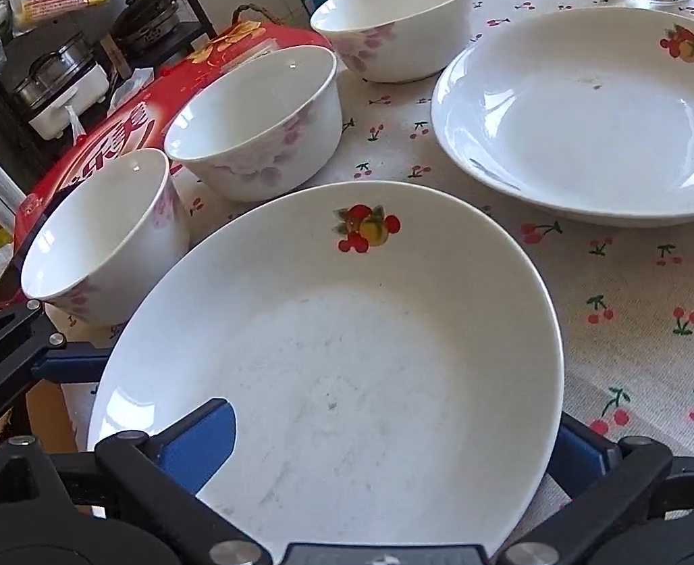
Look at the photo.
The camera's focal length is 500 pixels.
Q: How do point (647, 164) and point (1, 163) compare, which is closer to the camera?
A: point (647, 164)
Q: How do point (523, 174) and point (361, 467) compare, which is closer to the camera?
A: point (361, 467)
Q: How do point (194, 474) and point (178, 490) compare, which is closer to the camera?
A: point (178, 490)
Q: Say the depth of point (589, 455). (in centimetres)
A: roughly 9.5 centimetres
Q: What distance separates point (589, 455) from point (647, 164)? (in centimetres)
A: roughly 16.7 centimetres
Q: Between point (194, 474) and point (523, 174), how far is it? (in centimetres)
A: roughly 19.1 centimetres
